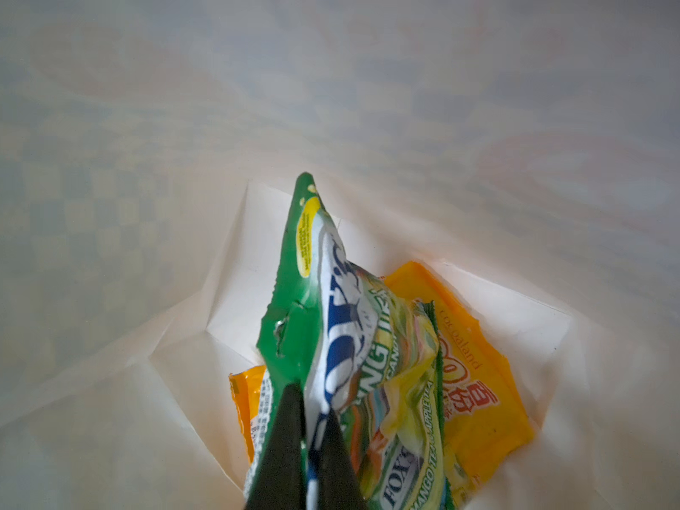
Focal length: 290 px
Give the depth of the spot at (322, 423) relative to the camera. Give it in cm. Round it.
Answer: The spot at (322, 423) sits about 7 cm away.
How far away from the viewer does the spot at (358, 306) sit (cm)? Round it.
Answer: Depth: 9 cm.
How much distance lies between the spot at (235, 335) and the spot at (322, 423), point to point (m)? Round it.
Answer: Somewhere around 0.22 m.
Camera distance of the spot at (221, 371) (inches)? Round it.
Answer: Depth: 10 in.
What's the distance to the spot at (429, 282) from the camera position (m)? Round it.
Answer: The spot at (429, 282) sits about 0.22 m away.
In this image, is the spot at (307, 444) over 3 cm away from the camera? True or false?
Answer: true
